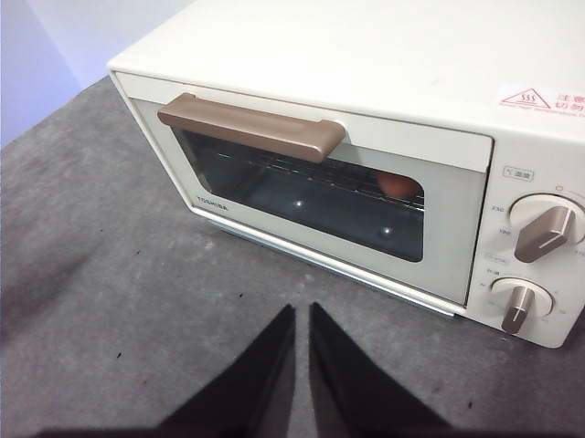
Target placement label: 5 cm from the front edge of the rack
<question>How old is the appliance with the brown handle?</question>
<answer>The age of the appliance cannot be determined from the photo.</answer>
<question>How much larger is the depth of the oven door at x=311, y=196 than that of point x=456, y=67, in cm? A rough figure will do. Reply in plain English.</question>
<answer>About 21 cm.</answer>
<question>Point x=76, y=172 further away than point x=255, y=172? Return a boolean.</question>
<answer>true</answer>
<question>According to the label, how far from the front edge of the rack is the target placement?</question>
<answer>The label gives the target placement as 5 cm from the front edge of the rack.</answer>
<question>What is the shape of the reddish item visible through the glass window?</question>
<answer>The reddish item appears rounded.</answer>
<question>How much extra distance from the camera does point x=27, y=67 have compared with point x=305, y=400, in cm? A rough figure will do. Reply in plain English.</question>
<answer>About 87 cm.</answer>
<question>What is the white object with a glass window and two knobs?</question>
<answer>It is a toaster oven.</answer>
